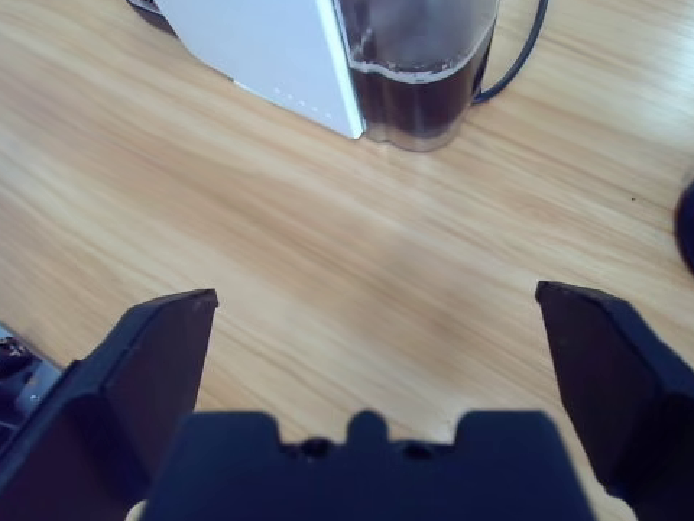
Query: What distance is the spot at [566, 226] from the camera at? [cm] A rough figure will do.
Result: around 30 cm
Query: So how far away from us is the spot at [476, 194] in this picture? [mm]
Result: around 320 mm
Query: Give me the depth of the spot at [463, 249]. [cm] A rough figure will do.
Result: around 31 cm
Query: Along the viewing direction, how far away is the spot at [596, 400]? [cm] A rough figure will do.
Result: around 9 cm
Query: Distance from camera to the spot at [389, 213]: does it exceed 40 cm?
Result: no
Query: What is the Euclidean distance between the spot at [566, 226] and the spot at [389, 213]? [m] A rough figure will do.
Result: around 0.13 m
